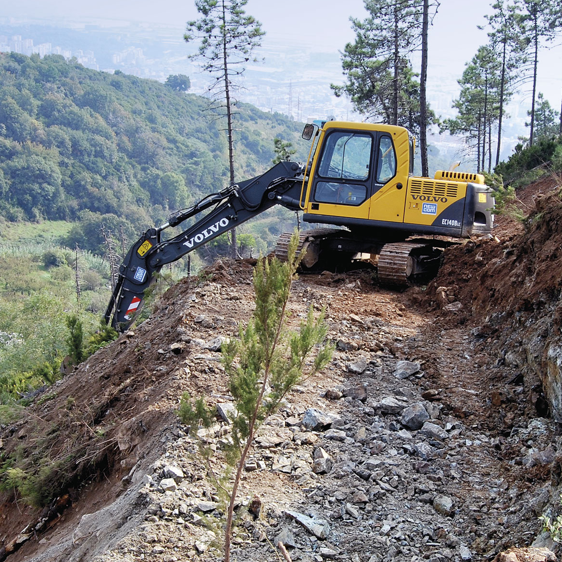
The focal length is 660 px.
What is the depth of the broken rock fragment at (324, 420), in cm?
654.3
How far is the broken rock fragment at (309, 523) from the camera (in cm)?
507.4
